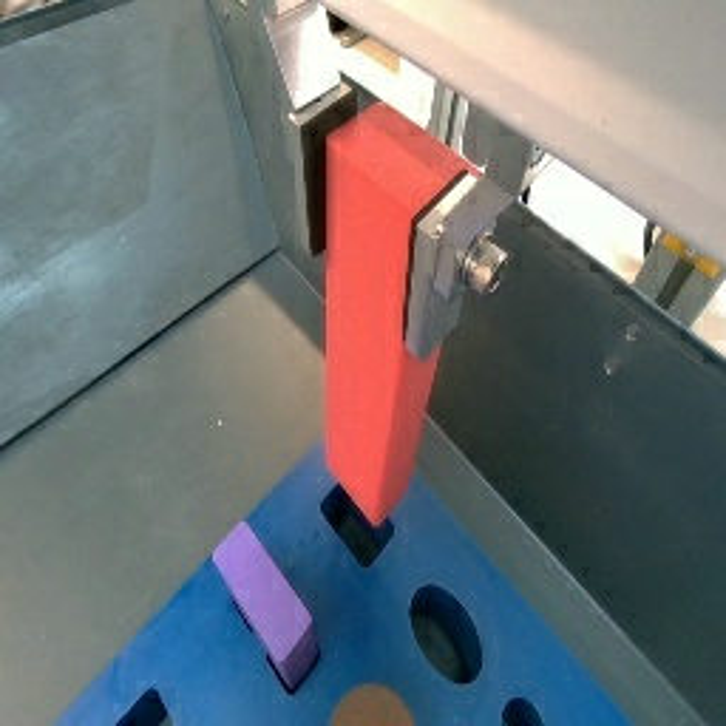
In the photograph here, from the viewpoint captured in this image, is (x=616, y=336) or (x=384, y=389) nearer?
(x=384, y=389)

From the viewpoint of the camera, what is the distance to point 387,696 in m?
0.19

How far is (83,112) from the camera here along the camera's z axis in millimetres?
376

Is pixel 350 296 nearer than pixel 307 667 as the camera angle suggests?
Yes

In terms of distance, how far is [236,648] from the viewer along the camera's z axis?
0.24m

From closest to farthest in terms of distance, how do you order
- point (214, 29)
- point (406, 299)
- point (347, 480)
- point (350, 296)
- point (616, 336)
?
1. point (406, 299)
2. point (350, 296)
3. point (347, 480)
4. point (616, 336)
5. point (214, 29)

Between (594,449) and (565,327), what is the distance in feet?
0.21

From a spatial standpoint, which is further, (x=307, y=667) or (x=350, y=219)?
(x=307, y=667)

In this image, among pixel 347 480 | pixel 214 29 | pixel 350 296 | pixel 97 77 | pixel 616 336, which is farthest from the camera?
pixel 214 29

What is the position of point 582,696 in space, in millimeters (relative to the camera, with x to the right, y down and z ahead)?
(123, 135, 236)

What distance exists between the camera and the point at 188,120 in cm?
41.8

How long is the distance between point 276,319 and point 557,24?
36.8 cm

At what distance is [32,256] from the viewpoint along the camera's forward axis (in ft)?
1.17

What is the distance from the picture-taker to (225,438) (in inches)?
14.13

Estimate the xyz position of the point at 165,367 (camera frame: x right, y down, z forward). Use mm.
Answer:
(-167, 3, 389)

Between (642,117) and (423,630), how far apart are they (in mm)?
283

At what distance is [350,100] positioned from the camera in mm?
131

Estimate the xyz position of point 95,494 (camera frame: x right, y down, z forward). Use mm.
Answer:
(-197, 75, 333)

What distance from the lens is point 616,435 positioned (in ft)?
0.89

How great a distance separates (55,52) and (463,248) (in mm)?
416

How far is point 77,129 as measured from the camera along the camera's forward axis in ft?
1.23

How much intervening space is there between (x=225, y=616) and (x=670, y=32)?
0.27 m

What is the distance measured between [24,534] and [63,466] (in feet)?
0.14
